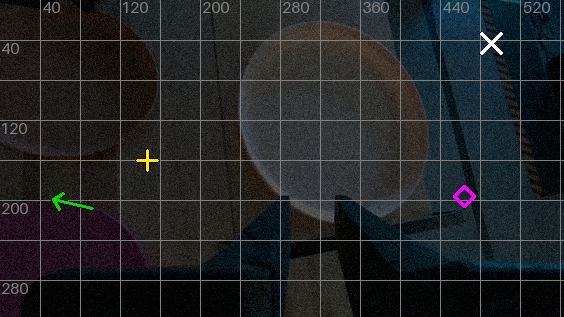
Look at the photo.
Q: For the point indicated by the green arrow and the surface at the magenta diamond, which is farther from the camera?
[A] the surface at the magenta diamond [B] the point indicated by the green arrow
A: [A]
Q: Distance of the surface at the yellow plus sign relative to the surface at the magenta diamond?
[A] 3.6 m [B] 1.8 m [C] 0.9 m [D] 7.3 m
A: [B]
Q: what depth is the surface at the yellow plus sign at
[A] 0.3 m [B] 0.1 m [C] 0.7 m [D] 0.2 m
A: [A]
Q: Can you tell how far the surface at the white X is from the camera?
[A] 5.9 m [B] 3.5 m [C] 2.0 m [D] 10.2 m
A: [C]
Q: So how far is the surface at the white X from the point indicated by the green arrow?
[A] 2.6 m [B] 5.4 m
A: [A]
